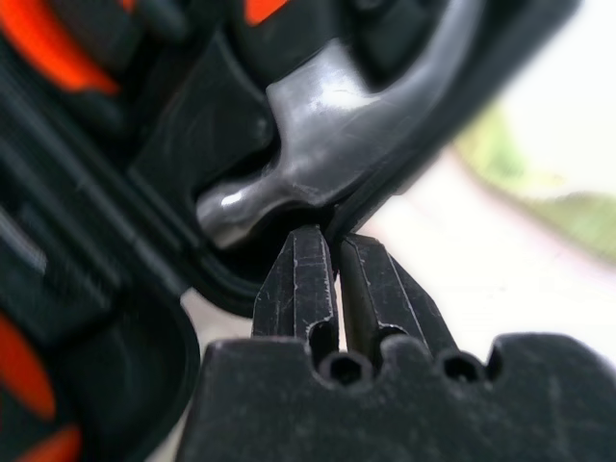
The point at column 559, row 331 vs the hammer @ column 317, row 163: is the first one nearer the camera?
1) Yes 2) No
2) No
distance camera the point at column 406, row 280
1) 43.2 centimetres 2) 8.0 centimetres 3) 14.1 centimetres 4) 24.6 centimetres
2) 8.0 centimetres
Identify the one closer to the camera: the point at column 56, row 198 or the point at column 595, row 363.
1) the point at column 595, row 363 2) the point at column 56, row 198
1) the point at column 595, row 363
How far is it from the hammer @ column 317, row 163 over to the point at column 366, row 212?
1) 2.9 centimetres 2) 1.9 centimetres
2) 1.9 centimetres
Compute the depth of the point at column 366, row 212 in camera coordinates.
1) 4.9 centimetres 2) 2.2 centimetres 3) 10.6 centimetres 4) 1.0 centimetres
3) 10.6 centimetres
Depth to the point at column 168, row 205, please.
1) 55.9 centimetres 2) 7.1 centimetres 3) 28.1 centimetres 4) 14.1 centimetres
4) 14.1 centimetres
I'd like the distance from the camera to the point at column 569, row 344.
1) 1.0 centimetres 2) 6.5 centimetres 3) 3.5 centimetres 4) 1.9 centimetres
2) 6.5 centimetres
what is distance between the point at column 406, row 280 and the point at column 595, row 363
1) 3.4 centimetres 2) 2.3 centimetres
1) 3.4 centimetres
